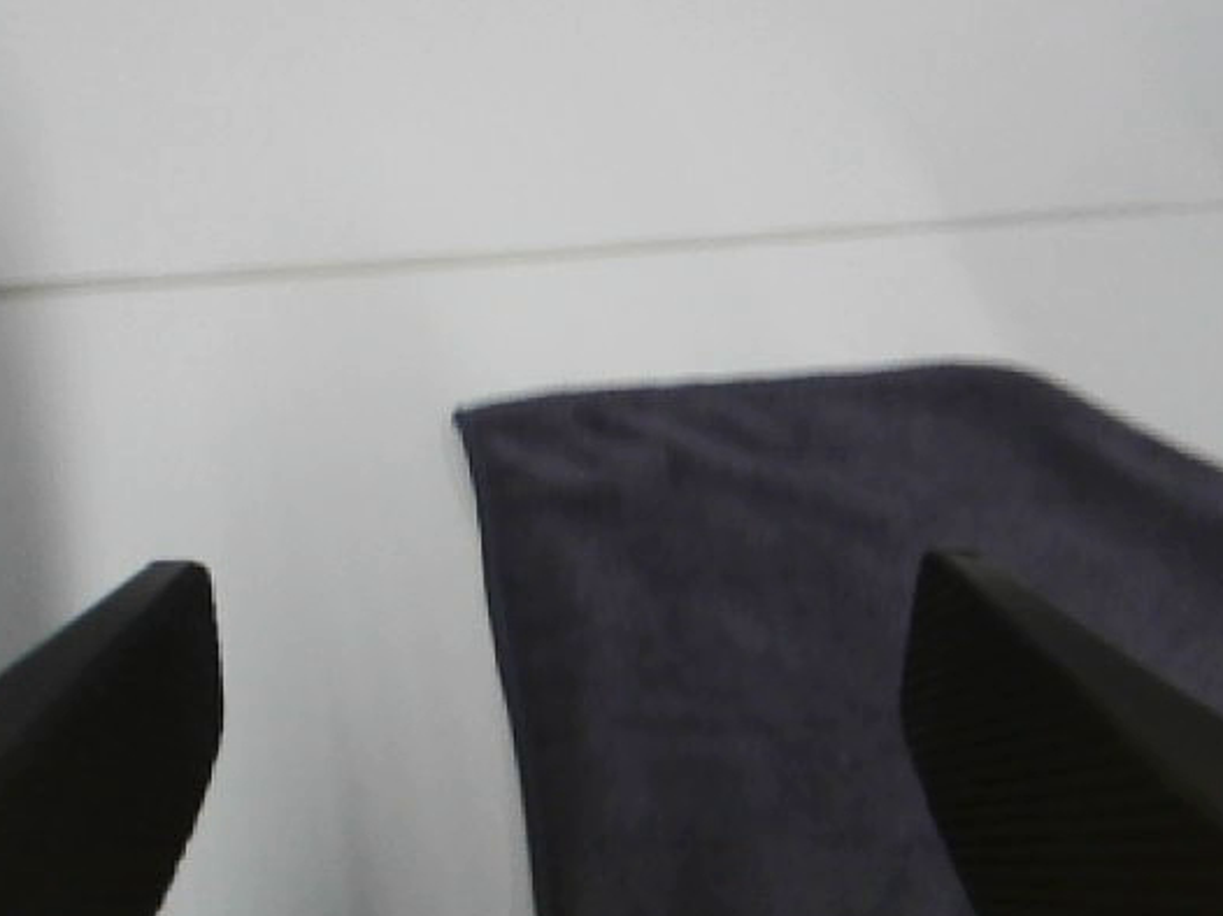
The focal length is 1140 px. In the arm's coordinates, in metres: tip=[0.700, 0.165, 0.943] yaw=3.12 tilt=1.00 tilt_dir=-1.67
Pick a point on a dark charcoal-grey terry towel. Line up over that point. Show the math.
Dark charcoal-grey terry towel: pixel (701, 549)
Going straight down, the gripper lands: below the image
Offset right in the image ≈ 0.083 m
Offset up in the image ≈ 0.125 m
Image right, in the arm's axes = (cos(yaw), sin(yaw)) = (cos(3.12), sin(3.12)) = (-1.000, 0.022)
Image up, in the arm's axes = (-sin(yaw), cos(yaw)) = (-0.022, -1.000)
Move = offset right * image right + offset up * image up = 0.083 * (-1.000, 0.022) + 0.125 * (-0.022, -1.000) = (-0.086, -0.123) m
New position = tip + move = (0.700, 0.165) + (-0.086, -0.123) = (0.614, 0.042) m
Length of the move = sqrt((-0.086)^2 + (-0.123)^2) = 0.150 m
Lined up already (within 0.02 m)? 0.150 >= 0.02, so no
